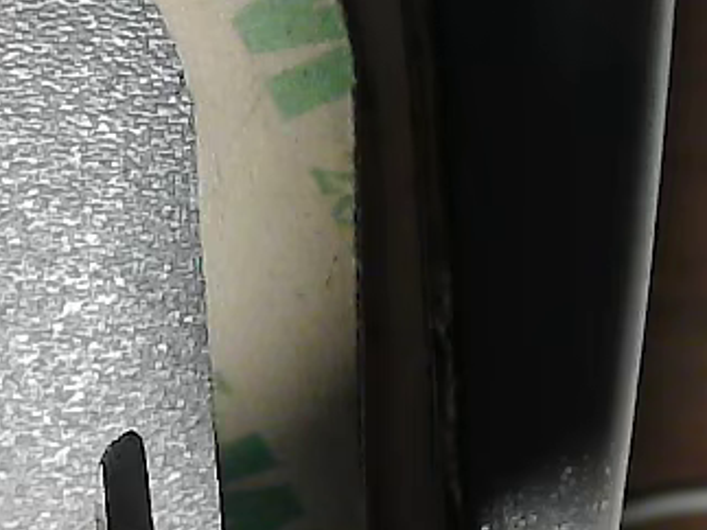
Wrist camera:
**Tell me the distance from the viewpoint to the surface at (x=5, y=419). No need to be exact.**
5 inches

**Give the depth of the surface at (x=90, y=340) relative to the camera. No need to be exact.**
5 inches

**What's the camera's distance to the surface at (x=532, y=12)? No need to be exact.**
4 inches

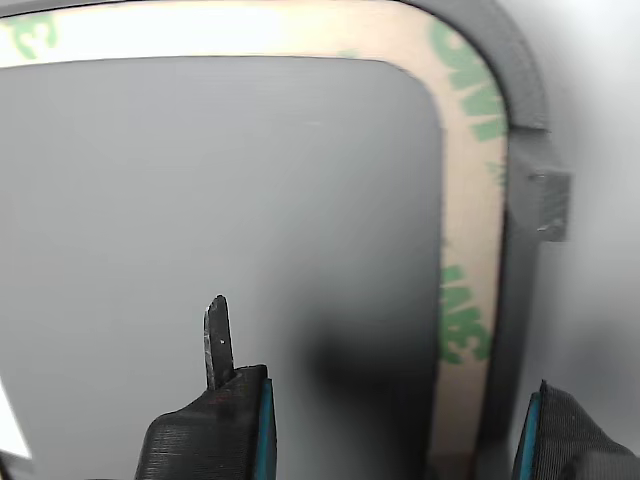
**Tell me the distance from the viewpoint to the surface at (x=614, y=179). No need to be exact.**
7 inches

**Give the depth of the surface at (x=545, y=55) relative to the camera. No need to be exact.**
6 inches

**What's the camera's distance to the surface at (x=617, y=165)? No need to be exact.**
6 inches

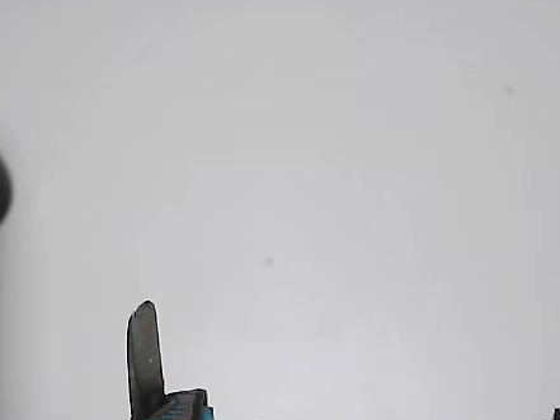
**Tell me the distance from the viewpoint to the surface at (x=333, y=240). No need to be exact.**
12 inches

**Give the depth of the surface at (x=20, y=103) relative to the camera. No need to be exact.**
14 inches

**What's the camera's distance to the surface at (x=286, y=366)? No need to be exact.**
11 inches

